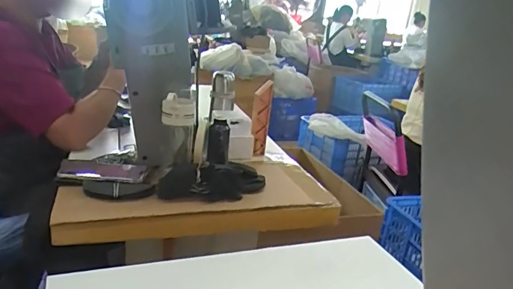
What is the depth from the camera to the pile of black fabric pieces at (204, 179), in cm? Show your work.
Edges: (157, 183), (265, 180)
Physical size across the view ≈ 21.5 cm
Apparent size = sqrt((265 - 157)^2 + (183 - 180)^2) = 108 px
Focal length ≈ 410 px
Depth = focal length * physical size / apparent size = 410 * 21.5 / 108 = 81.6 cm
